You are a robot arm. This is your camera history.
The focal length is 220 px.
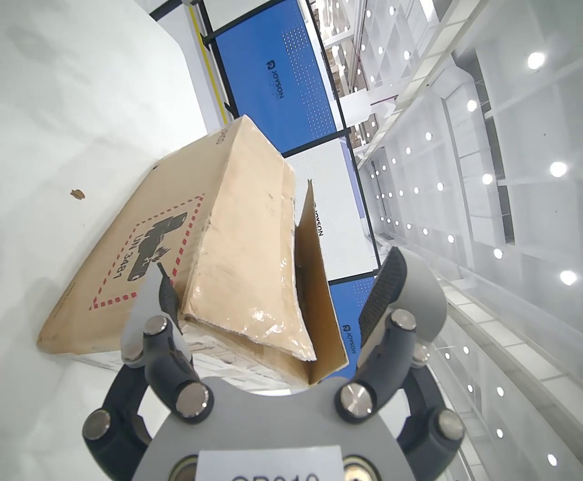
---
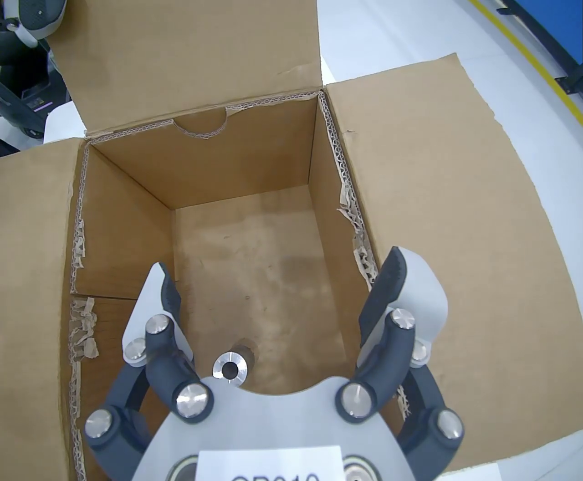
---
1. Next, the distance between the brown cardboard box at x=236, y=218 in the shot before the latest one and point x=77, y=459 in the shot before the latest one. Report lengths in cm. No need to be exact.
25
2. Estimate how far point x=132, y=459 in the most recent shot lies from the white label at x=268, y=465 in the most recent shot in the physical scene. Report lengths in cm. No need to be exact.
4
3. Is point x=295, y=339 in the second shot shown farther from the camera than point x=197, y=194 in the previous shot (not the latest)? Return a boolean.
True
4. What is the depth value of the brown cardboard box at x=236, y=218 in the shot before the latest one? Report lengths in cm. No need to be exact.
19
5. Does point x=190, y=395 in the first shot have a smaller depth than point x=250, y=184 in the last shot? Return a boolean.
True
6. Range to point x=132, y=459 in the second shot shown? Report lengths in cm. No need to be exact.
6
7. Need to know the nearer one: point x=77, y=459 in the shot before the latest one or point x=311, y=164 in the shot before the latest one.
point x=77, y=459 in the shot before the latest one
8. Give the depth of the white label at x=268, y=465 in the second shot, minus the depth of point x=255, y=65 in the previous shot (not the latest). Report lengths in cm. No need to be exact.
-218
